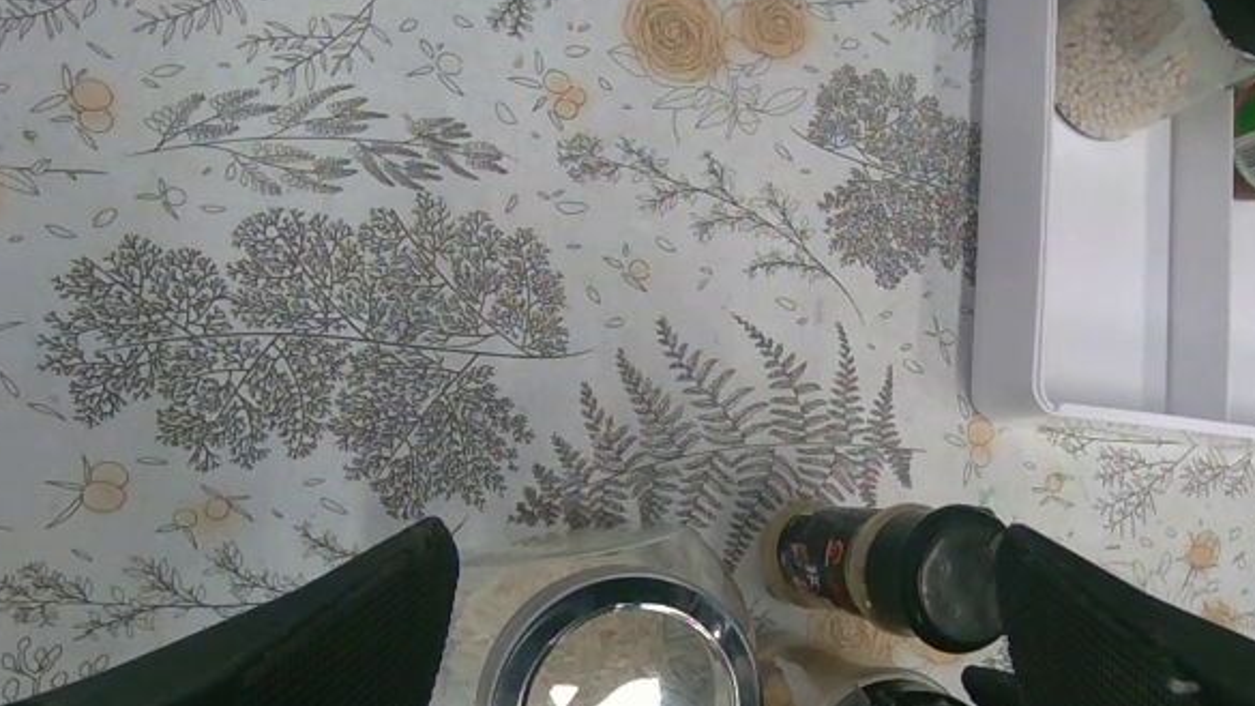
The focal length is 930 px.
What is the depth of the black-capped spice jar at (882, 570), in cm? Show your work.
Real size ≈ 3.4 cm
Opposite edges: (881, 628), (884, 510)
Apparent size = √((884 − 881)² + (628 − 510)²) = 118 px
Distance = focal length × real size ÷ apparent size = 930 × 3.4 ÷ 118 = 26.8 cm
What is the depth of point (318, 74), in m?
0.299
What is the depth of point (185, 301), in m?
0.281
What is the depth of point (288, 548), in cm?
28.8
